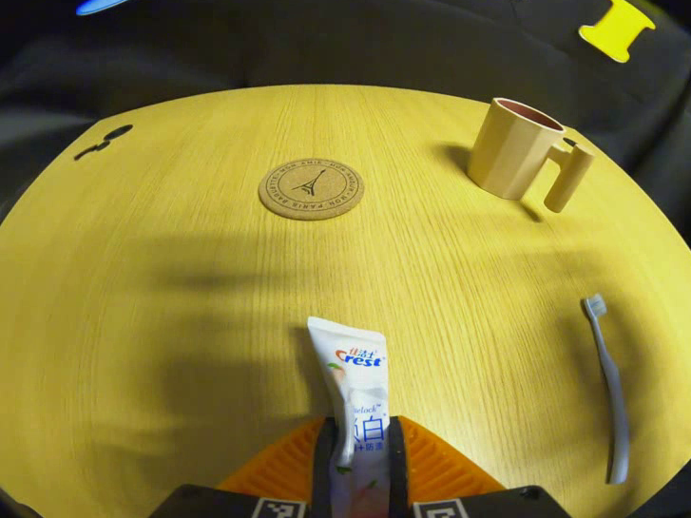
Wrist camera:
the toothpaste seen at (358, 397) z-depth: 12.1 centimeters
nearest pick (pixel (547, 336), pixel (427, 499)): pixel (427, 499)
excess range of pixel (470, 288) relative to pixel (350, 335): 5.9 centimeters
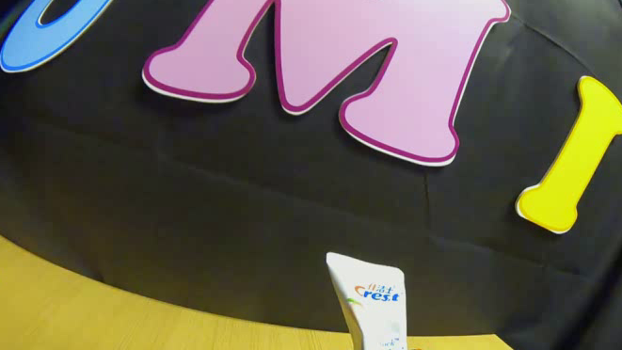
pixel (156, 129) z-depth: 29.2 centimeters
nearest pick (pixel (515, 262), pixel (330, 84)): pixel (330, 84)
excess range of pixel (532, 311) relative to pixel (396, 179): 8.9 centimeters
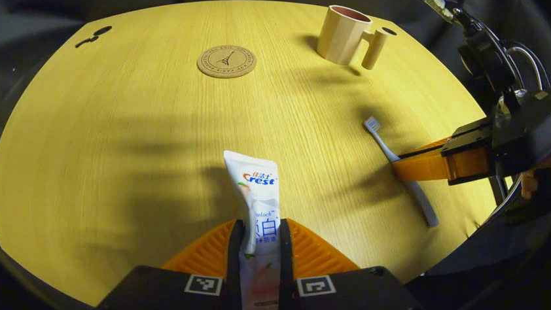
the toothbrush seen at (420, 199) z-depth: 21.7 centimeters
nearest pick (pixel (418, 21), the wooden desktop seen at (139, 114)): the wooden desktop seen at (139, 114)
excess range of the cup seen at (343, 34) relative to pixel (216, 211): 8.1 centimeters
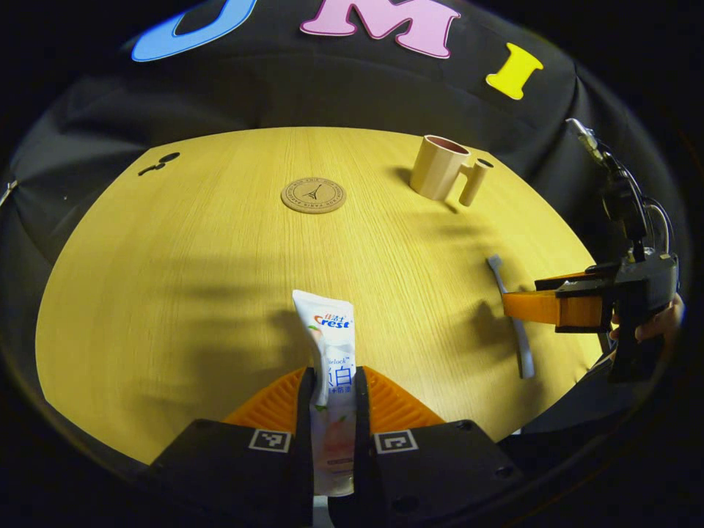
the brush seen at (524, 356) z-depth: 19.7 centimeters
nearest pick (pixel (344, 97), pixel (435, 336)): pixel (435, 336)
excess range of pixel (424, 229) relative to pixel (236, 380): 15.1 centimeters
